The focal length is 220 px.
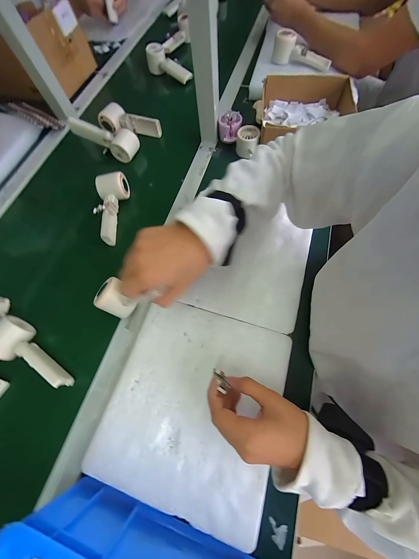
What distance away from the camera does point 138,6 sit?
883 mm

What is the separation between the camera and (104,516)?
25.9cm

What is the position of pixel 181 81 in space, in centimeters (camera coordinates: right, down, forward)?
(-8.5, -60.0, 66.4)

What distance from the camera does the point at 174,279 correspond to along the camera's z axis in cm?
26.4

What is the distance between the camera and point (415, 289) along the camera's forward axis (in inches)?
7.52

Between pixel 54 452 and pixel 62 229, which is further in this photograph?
pixel 62 229

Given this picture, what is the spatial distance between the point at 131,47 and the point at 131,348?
1051mm

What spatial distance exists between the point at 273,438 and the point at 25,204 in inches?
32.69

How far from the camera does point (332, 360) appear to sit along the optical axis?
30.8 centimetres

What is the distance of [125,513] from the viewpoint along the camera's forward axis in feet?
0.912

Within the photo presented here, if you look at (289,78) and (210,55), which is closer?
(210,55)

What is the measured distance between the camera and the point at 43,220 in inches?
26.90

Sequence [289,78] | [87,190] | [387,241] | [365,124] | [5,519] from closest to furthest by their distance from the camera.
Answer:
[387,241]
[365,124]
[5,519]
[289,78]
[87,190]

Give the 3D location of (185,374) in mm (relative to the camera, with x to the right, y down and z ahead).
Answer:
(-38, 150, 349)

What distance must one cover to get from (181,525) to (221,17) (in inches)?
59.34

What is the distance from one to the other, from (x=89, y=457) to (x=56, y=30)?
0.982m

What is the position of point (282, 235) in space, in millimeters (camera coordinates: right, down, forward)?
(144, -87, 435)

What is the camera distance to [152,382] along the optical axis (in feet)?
1.138

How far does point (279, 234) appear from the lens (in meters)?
0.435

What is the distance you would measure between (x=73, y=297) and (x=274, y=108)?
84.4 centimetres

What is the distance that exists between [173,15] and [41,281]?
3.460 ft

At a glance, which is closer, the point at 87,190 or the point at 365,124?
the point at 365,124

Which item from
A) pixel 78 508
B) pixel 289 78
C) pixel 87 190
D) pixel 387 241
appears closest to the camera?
pixel 387 241
